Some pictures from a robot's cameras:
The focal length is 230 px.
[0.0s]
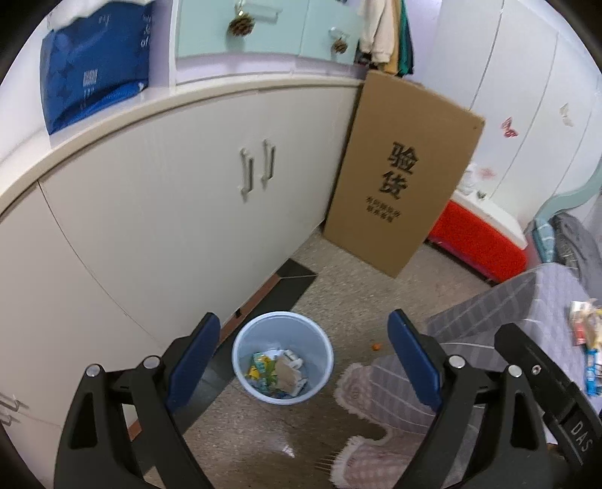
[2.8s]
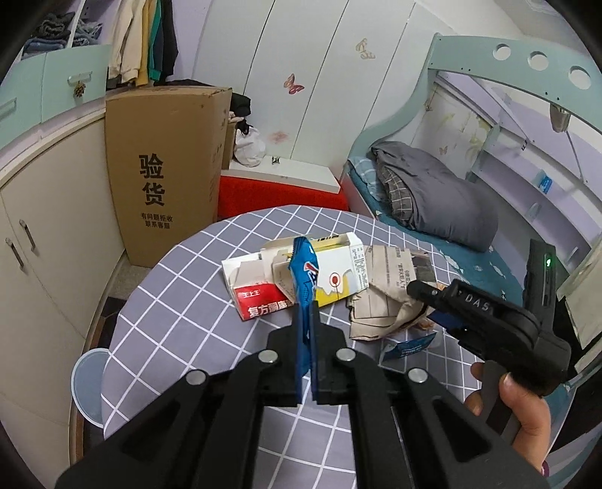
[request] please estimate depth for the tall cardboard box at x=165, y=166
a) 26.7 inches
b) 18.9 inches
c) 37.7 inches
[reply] a
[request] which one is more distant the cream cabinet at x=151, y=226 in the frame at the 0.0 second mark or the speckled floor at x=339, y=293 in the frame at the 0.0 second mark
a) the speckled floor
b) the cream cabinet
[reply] a
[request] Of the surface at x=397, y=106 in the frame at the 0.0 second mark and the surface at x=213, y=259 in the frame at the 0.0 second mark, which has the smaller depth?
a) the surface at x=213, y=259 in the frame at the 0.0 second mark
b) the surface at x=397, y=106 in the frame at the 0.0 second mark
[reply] a
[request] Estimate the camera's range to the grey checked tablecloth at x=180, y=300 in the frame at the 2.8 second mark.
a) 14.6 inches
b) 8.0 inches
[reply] b
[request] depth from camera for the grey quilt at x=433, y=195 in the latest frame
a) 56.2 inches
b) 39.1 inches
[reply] b
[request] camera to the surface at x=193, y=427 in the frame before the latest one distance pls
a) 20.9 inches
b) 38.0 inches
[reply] a
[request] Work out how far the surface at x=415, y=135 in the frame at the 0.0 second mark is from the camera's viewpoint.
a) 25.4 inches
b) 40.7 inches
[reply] a
